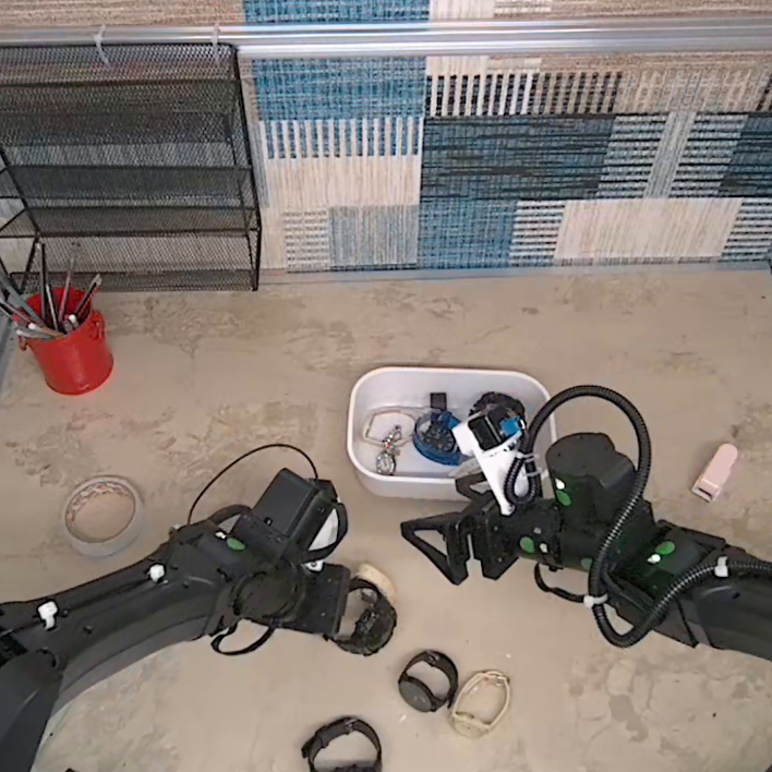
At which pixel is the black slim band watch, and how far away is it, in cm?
(429, 682), 85.6 cm
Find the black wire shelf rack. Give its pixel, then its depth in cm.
(159, 187), 115.5 cm
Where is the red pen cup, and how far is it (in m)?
(76, 360), 1.096 m
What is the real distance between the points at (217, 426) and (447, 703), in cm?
44.1
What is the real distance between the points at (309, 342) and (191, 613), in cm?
60.3
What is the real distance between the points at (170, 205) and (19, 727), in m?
0.825
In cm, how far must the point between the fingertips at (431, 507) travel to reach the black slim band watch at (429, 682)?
18.6
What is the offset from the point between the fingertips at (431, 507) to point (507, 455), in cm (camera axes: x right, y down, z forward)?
6.1, -6.4, -9.2
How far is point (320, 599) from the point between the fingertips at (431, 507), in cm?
14.2
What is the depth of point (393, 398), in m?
1.063
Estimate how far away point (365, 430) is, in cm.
102.3
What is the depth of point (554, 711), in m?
0.839
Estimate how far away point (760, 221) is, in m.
1.217
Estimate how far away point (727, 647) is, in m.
0.597
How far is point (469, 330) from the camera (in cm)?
116.9
